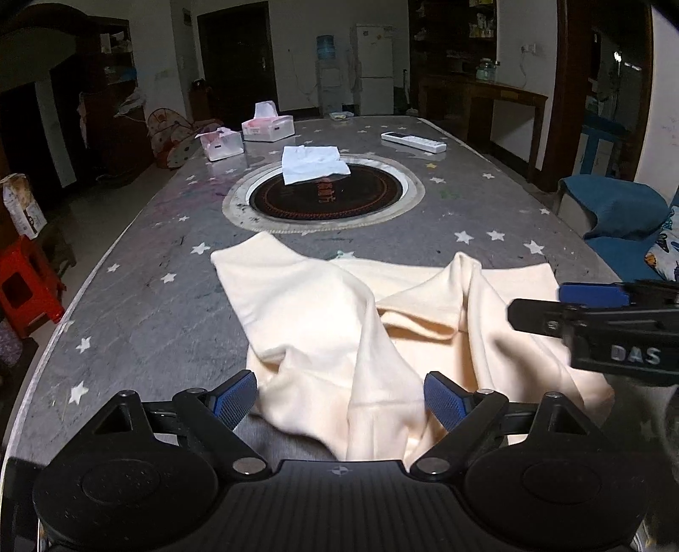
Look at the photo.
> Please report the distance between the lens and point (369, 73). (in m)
About 3.537 metres.
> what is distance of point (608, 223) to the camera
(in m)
About 0.828 metres.
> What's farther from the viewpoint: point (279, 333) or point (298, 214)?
Point (298, 214).
